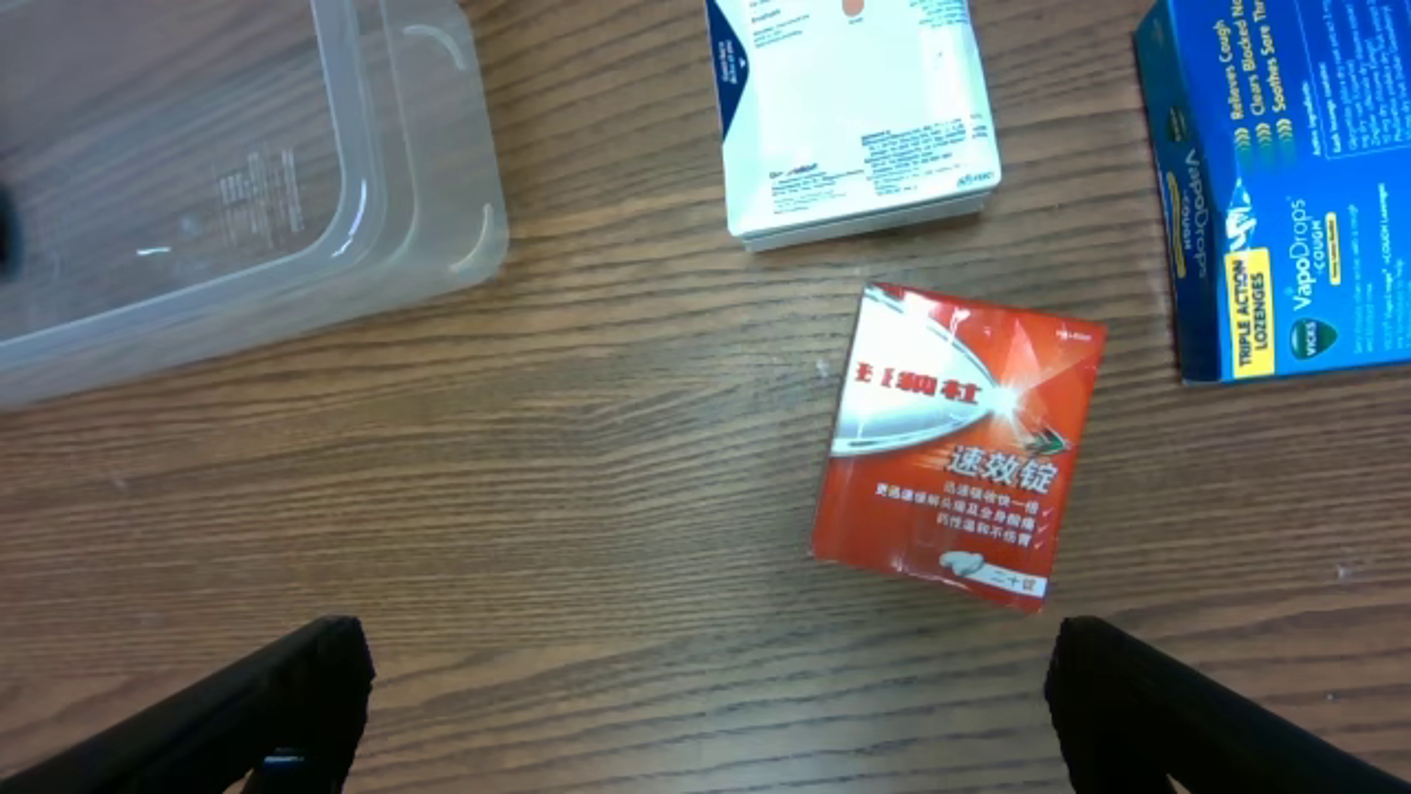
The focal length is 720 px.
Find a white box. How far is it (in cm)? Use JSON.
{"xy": [856, 111], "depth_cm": 20.9}
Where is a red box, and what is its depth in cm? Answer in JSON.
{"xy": [949, 442], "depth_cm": 21.0}
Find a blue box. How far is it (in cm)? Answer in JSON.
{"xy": [1293, 179], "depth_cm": 18.7}
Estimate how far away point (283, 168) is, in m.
0.30
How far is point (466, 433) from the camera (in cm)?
28.4
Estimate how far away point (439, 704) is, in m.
0.29
